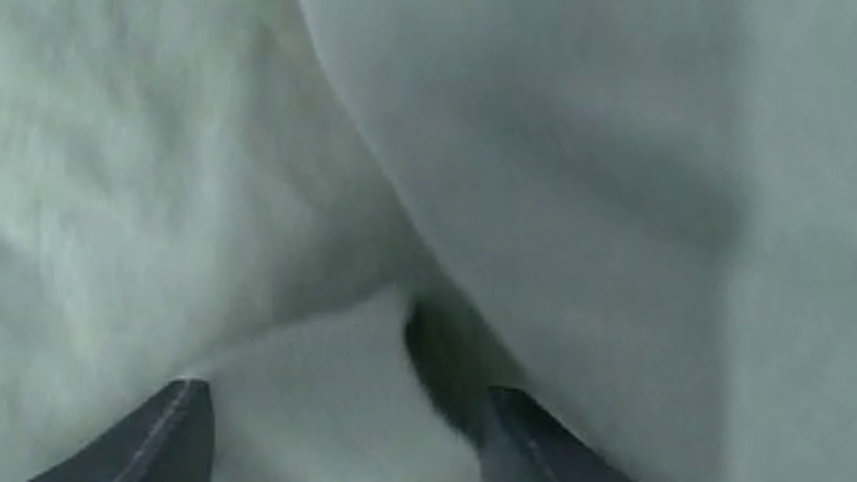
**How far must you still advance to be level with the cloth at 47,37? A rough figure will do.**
4 cm.

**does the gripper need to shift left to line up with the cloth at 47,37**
Yes.

